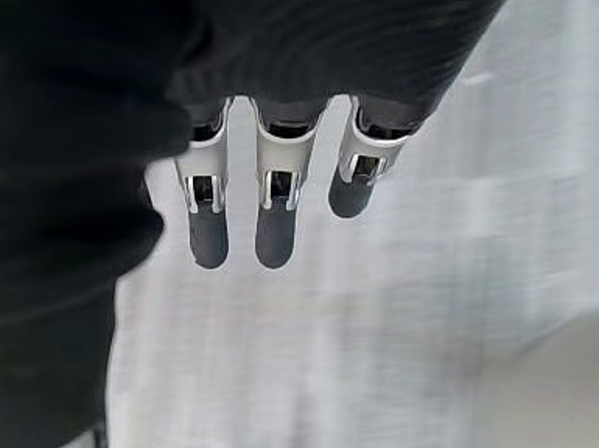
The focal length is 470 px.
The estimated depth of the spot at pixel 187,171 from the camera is 11.4 centimeters.
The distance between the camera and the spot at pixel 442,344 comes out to 45.5 centimeters.
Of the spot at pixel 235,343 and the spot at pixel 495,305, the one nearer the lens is the spot at pixel 495,305.
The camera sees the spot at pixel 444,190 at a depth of 49.2 centimeters.
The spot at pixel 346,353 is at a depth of 48.2 centimeters.
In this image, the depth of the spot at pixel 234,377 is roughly 51.6 centimeters.
